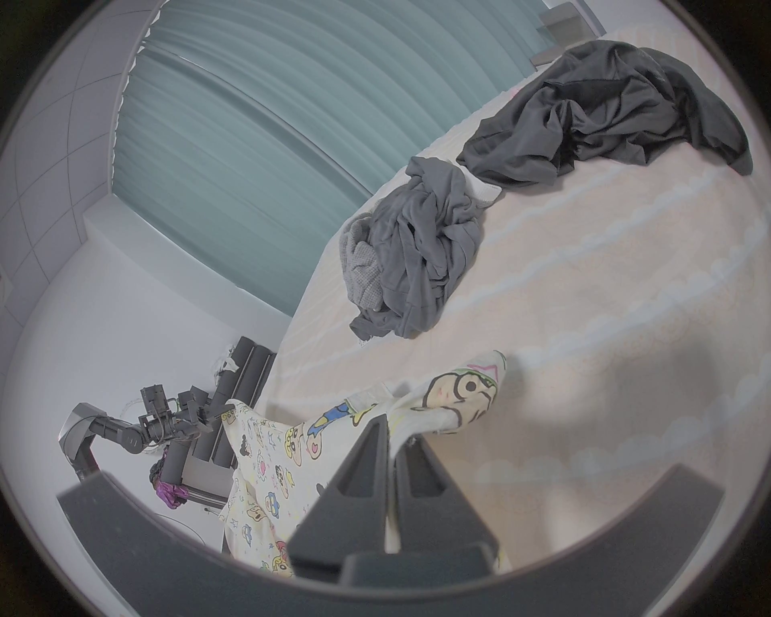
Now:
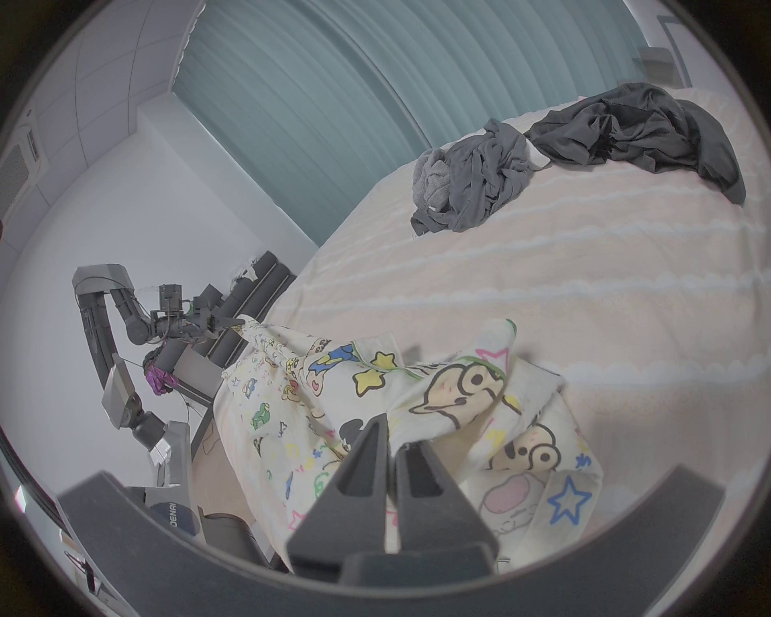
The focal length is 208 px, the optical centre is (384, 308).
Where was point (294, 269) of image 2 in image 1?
[273, 347]
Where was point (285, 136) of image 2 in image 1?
[227, 219]
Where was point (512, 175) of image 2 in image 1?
[458, 235]
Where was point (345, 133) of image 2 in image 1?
[283, 201]
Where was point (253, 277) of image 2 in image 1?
[234, 368]
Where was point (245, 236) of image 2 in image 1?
[215, 328]
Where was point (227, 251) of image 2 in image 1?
[201, 347]
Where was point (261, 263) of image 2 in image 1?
[239, 350]
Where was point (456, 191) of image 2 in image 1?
[389, 289]
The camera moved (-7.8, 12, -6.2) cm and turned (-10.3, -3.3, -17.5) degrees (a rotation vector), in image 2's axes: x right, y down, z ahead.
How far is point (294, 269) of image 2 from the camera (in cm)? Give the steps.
Same point in image 1: (273, 347)
Lens distortion: too large to triangulate
Depth ≈ 221.0 cm
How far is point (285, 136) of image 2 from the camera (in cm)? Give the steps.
Same point in image 1: (227, 219)
Lens distortion: too large to triangulate
Depth ≈ 136.1 cm
